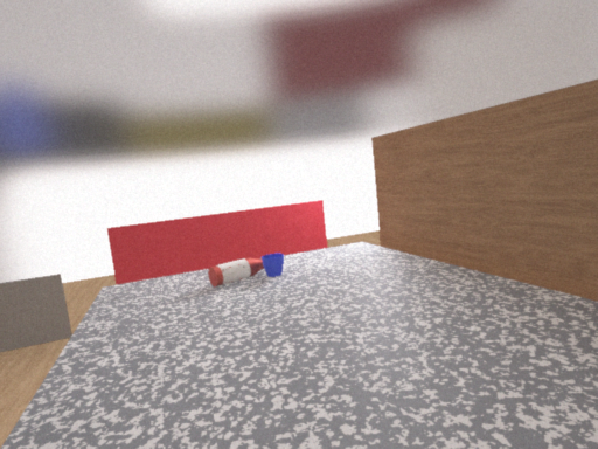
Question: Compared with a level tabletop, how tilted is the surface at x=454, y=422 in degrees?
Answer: 0

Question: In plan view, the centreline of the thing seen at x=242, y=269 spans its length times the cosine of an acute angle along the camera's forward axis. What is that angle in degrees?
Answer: 52

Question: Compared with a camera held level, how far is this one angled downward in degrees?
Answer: 7

